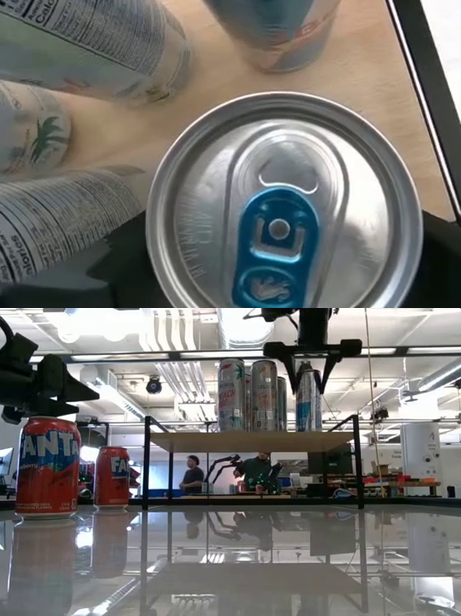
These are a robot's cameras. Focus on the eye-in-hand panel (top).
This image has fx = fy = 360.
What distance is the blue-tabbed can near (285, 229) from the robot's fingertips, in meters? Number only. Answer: 0.034
